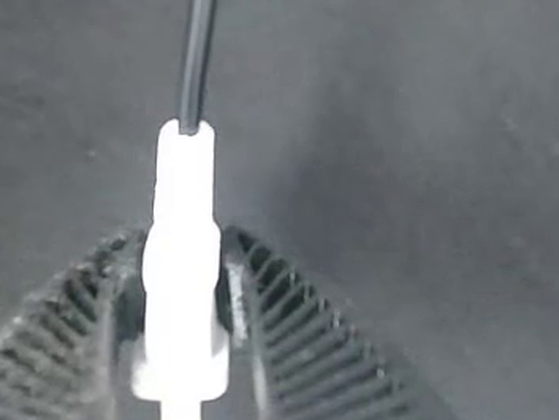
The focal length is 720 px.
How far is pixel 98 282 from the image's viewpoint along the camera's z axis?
0.109m

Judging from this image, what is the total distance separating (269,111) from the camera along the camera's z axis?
15.3 centimetres

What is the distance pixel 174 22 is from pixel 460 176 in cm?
7.0

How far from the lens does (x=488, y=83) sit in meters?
0.155

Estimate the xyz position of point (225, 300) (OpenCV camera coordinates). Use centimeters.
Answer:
(-0.9, 1.5, 11.9)

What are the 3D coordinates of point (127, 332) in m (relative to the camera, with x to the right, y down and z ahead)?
(-0.024, 0.019, 0.112)

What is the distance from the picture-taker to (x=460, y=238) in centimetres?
16.2

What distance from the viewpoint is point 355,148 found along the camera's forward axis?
6.15 inches

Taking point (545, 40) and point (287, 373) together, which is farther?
point (545, 40)

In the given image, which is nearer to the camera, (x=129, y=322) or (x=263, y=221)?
(x=129, y=322)

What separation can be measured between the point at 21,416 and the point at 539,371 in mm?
123

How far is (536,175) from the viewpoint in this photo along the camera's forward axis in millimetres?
160

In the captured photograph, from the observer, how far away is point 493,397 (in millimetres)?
170

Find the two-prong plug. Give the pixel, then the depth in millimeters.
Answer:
[184, 187], 113 millimeters

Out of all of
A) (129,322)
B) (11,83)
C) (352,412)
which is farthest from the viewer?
(11,83)

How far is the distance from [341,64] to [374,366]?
0.076 meters

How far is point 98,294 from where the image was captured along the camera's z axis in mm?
107

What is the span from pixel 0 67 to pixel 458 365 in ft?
0.394
